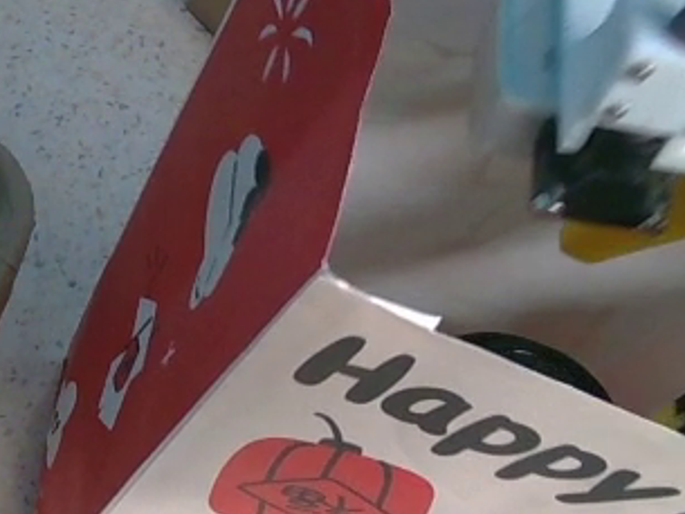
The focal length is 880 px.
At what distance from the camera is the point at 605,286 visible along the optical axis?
309mm

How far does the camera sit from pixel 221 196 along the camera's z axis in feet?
0.563

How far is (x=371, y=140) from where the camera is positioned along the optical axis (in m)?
0.256

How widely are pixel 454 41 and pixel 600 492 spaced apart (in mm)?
115

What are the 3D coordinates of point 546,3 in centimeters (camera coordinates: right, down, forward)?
(3.6, -4.5, 16.5)

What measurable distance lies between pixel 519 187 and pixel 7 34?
0.994ft

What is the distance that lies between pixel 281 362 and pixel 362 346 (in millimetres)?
14

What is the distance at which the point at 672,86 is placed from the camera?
150mm

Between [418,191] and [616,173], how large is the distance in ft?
0.387

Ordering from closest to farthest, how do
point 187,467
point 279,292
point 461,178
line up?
point 279,292 → point 187,467 → point 461,178

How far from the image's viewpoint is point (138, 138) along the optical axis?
0.456 metres

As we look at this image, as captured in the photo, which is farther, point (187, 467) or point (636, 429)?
point (187, 467)

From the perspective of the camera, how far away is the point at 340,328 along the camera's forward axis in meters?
0.126

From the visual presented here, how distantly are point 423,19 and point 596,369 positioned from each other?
0.572 feet

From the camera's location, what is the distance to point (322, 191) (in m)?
0.133

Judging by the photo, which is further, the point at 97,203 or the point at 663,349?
the point at 97,203

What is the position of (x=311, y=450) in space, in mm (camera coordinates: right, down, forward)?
(-6, 36, 160)

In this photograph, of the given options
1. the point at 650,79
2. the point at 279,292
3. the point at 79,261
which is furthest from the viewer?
the point at 79,261

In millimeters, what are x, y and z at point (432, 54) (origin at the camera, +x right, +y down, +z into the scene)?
(22, -50, 228)

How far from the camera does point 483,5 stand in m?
0.214

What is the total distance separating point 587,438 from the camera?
149 millimetres
